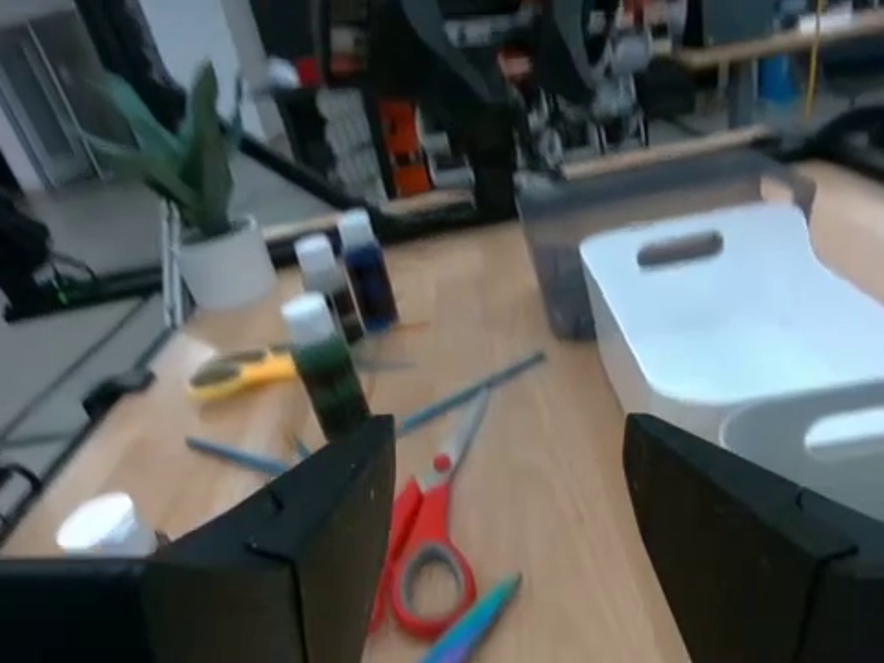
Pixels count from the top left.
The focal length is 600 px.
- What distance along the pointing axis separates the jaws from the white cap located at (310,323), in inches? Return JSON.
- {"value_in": 9.0}
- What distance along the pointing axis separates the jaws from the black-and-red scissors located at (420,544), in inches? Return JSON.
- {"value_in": 5.5}
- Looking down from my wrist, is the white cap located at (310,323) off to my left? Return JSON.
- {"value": true}
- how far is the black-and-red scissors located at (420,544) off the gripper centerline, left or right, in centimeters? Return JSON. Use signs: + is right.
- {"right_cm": -2.3}
